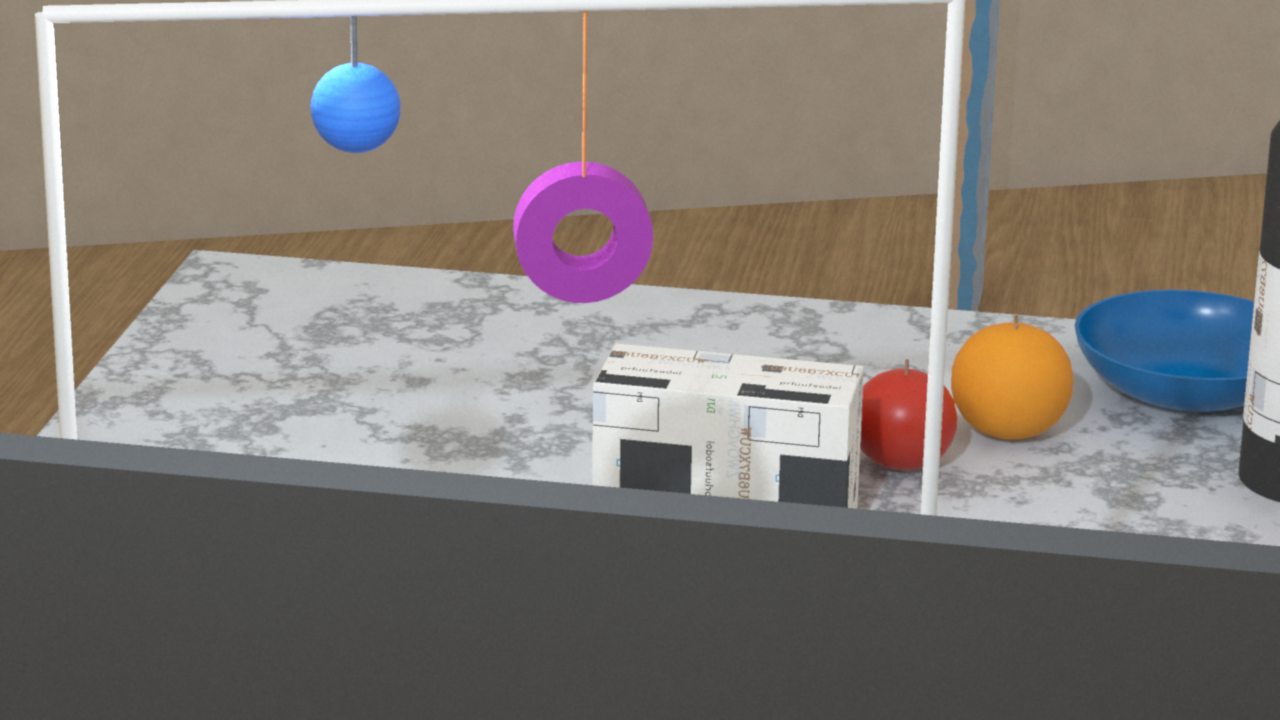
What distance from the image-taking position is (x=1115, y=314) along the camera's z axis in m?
2.284

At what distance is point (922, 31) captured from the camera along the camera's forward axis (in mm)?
5109

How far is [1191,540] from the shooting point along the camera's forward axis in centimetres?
104.5

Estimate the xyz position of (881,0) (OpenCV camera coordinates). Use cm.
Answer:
(11.6, -17.2, 155.8)

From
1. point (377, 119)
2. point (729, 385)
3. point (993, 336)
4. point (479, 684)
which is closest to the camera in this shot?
point (479, 684)

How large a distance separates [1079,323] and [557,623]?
121.5 cm

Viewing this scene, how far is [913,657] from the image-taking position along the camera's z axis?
1058 mm

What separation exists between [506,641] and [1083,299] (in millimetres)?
3798

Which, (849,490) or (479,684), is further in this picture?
(849,490)

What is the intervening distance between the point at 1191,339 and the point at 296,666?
129.8cm

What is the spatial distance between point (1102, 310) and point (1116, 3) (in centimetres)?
296.5

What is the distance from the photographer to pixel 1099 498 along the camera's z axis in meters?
2.079

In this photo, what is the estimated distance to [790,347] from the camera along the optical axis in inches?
90.61

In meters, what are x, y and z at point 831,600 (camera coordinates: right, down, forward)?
(0.062, 0.078, 1.055)

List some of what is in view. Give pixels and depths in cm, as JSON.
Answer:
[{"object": "bowl", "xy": [1171, 347], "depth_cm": 228.7}, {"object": "box", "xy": [728, 425], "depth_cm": 197.6}]

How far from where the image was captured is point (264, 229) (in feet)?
16.420

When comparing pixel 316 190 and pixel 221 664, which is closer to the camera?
pixel 221 664

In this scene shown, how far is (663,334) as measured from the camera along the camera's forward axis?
7.612 ft
